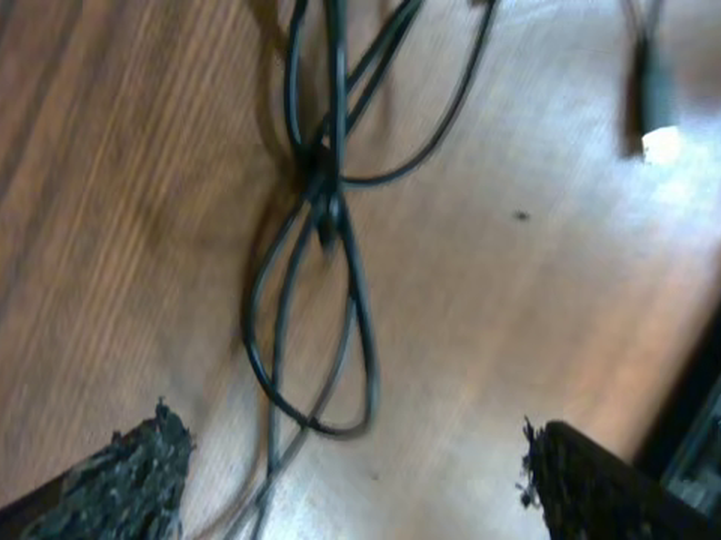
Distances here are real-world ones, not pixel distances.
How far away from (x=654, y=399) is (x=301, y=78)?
264mm

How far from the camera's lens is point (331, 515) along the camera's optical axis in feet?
0.68

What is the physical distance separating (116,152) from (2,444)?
9.4 cm

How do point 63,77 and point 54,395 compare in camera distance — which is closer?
point 63,77

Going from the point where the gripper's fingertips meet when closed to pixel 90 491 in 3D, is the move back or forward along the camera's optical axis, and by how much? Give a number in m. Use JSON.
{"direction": "back", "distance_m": 0.029}

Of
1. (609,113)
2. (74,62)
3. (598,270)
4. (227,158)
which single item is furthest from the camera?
(598,270)

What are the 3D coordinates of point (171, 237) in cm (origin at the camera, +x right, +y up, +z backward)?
(-5.6, 1.0, -14.5)

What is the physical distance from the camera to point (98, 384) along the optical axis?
0.15 metres

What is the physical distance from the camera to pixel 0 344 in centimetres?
13.7

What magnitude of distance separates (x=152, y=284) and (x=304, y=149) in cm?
6.2

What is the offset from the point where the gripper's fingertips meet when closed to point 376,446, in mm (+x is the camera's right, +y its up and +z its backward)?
(5, -40, -109)

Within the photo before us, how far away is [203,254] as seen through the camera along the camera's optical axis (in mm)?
151

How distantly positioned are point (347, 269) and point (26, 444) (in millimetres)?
113

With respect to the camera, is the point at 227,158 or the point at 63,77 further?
the point at 227,158

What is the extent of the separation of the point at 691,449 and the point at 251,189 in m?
0.29

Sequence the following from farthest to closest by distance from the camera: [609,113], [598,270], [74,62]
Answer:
[598,270]
[609,113]
[74,62]

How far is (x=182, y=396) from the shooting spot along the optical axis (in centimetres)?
16.3

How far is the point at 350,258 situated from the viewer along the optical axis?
0.17m

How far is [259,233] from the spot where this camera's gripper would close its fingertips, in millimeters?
83

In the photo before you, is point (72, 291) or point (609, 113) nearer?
point (72, 291)

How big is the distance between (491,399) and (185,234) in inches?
6.01

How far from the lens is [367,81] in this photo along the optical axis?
0.15 m

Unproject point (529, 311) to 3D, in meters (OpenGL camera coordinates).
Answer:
(0.075, -0.018, -0.214)

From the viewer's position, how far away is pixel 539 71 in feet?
0.58

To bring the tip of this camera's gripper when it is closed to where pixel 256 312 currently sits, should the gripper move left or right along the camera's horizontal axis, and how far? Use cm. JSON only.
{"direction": "left", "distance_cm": 3.6}

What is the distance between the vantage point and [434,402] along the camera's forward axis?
20.8 centimetres

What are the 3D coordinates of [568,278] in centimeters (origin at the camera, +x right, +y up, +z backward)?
(9.4, -0.4, -21.6)
